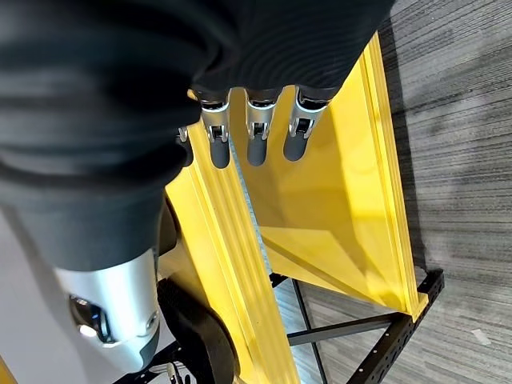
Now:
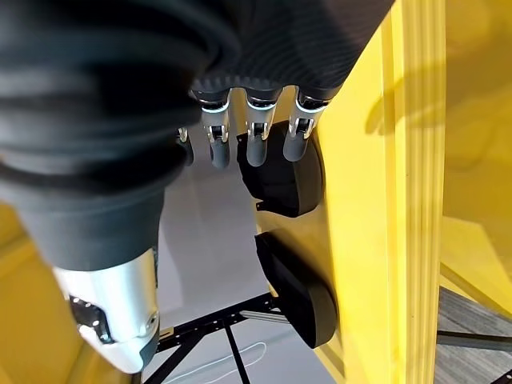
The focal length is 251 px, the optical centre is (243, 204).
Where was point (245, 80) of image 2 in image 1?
on the gripper
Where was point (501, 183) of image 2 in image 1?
[332, 196]
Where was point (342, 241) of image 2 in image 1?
[202, 269]
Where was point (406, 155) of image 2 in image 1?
[207, 192]
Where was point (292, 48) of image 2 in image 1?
on the gripper
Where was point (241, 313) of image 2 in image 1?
[151, 369]
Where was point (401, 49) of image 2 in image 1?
hidden
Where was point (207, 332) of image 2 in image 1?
out of view
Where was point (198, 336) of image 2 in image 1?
out of view
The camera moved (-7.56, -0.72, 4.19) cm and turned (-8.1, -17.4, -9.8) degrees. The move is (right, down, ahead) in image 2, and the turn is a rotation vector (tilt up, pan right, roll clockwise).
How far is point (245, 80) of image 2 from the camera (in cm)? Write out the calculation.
In image 1: it moves with the camera, so can't triangulate
Depth: about 8.6 cm
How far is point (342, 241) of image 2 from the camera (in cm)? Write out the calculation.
In image 1: (202, 269)
Lens distortion: small
Corrected for the turn = (202, 269) rotated by (8.1, 17.4, 9.8) degrees = (271, 231)
Shift in x = 271 - 342 = -71 px
Pixels from centre = 271 - 243 = 28 px
Depth = (focal length * move right - pixels from centre * move ahead) / shift = (251 * (-7.56) - 28 * 4.19) / (-71) = (-1897.56 - 117.32) / (-71) = -2014.88 / (-71) = 28.4 cm
